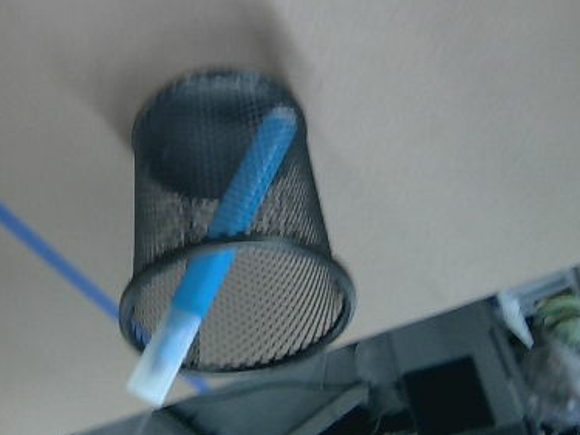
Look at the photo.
Operator: Need depth of the spot at pixel [228, 61] from the camera.
Robot: The z-distance from the camera to the spot at pixel [228, 61] is 29.7 cm.
Operator: Need depth of the spot at pixel [491, 141] from the camera.
Robot: The z-distance from the camera to the spot at pixel [491, 141] is 35.9 cm.
Operator: Need depth of the spot at pixel [282, 311] from the camera.
Robot: The z-distance from the camera to the spot at pixel [282, 311] is 31.6 cm.
Operator: Need depth of the spot at pixel [161, 178] from the camera.
Robot: The z-distance from the camera to the spot at pixel [161, 178] is 28.0 cm.
Operator: Need depth of the spot at pixel [201, 191] from the camera.
Robot: The z-distance from the camera to the spot at pixel [201, 191] is 26.8 cm.
Operator: Need depth of the spot at pixel [478, 342] from the camera.
Robot: The z-distance from the camera to the spot at pixel [478, 342] is 150.2 cm.
Operator: Compute the depth of the spot at pixel [119, 223] in camera coordinates.
Robot: In camera coordinates, the spot at pixel [119, 223] has a depth of 36.6 cm.
